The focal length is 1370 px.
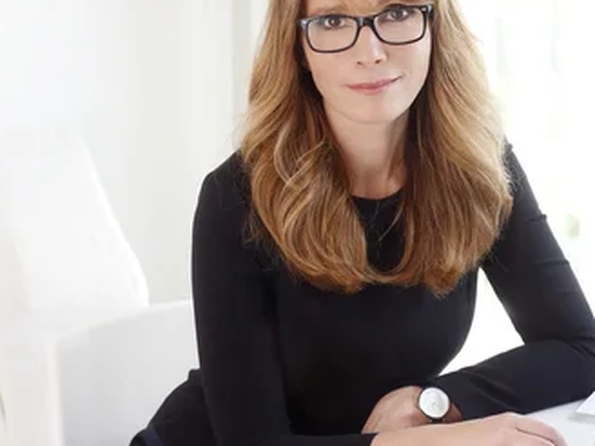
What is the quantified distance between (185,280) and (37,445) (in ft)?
4.60

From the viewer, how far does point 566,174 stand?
2728 mm

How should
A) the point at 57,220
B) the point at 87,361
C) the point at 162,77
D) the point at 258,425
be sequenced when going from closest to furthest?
the point at 258,425 < the point at 87,361 < the point at 57,220 < the point at 162,77

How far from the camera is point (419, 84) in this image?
1538 mm

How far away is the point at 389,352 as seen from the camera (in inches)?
60.4

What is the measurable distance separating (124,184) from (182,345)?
4.47 feet

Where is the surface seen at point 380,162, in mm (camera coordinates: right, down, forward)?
(96, -71, 1595)

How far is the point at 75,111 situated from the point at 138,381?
139 cm

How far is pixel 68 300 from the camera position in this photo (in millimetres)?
2394

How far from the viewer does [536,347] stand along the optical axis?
150 cm

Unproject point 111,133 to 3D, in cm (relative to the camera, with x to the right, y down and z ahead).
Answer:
(-43, -21, 321)

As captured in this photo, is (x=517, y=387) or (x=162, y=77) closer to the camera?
(x=517, y=387)

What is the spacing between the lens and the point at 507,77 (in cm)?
285

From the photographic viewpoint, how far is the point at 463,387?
4.66ft

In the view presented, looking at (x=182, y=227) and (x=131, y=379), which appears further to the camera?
(x=182, y=227)

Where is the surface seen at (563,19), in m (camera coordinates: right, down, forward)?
(0.52, -0.40, 2.67)

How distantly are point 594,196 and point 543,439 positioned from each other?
5.03 feet

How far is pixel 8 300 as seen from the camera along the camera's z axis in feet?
8.00

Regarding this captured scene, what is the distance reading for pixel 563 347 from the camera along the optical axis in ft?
4.94

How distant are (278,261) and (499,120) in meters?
0.37

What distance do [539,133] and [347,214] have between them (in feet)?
4.45

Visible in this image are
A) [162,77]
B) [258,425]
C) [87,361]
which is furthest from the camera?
[162,77]

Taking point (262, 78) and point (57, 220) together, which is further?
point (57, 220)
